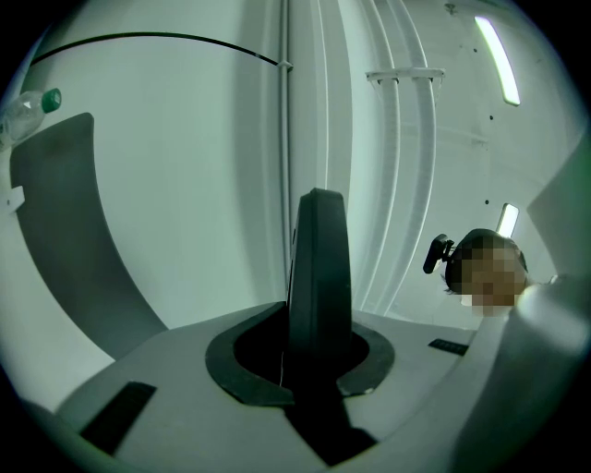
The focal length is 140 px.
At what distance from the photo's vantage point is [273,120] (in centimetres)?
64.2

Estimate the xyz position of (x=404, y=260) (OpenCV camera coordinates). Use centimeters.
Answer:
(69.8, 16.0, 74.3)

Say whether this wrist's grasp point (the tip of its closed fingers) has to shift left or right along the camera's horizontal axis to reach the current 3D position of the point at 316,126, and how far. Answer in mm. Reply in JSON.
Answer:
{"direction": "right", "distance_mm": 108}

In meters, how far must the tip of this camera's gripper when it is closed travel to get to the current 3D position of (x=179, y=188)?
0.597

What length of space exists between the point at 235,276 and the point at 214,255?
0.619 feet

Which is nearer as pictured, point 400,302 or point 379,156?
point 379,156

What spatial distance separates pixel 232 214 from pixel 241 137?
0.374m

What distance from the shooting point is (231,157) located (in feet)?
1.807

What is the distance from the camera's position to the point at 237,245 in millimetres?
697

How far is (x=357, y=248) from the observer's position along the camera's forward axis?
95.9cm

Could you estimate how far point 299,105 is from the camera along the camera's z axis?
0.612m

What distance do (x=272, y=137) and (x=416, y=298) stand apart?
2297mm

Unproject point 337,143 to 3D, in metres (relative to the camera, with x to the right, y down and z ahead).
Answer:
(0.253, -0.532, 0.707)

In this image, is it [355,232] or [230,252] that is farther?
[355,232]

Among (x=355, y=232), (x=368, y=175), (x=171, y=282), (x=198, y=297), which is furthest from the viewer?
(x=355, y=232)

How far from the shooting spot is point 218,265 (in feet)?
2.083

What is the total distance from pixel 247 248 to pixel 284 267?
1.299ft

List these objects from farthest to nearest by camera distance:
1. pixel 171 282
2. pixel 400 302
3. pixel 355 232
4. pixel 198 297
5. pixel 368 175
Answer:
1. pixel 400 302
2. pixel 355 232
3. pixel 368 175
4. pixel 198 297
5. pixel 171 282

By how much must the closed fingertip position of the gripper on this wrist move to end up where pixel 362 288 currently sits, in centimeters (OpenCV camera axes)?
(51.6, 36.0, 85.6)

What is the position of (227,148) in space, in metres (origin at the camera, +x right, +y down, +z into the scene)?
(-0.293, -0.384, 0.525)

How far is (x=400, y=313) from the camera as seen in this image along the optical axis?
5.117ft

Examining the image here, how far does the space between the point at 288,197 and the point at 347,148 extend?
1.484ft

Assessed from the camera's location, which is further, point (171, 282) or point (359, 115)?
point (359, 115)

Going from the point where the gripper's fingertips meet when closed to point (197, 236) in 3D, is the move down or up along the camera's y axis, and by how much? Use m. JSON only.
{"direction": "up", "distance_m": 0.048}

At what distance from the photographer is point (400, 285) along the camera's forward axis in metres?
0.785

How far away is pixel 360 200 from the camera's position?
0.834 meters

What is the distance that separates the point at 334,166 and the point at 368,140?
258mm
